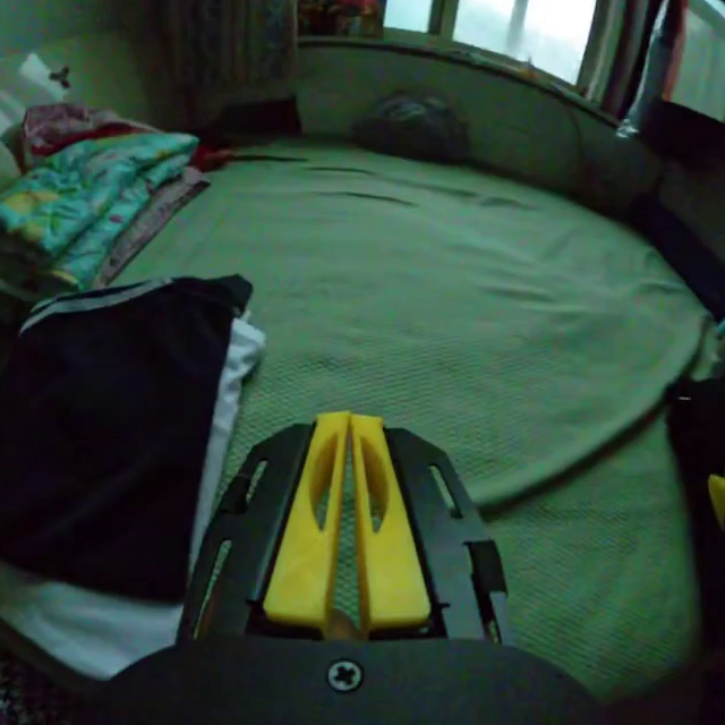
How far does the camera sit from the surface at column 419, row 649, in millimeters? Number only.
40
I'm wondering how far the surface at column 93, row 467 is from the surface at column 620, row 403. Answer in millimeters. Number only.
602
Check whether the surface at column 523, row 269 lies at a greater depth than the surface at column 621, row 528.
yes
